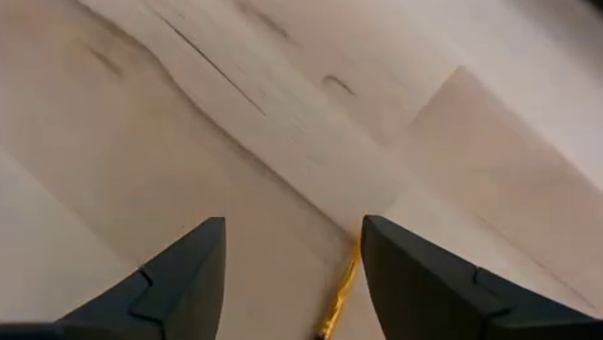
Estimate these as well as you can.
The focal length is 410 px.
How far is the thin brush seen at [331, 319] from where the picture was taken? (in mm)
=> 141
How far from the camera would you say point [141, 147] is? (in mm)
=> 137
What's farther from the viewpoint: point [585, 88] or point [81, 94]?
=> point [585, 88]
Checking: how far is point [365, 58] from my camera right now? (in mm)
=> 152
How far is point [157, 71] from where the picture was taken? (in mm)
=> 140
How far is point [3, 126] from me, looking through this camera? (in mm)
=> 130
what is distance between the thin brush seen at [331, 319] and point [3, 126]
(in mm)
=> 129
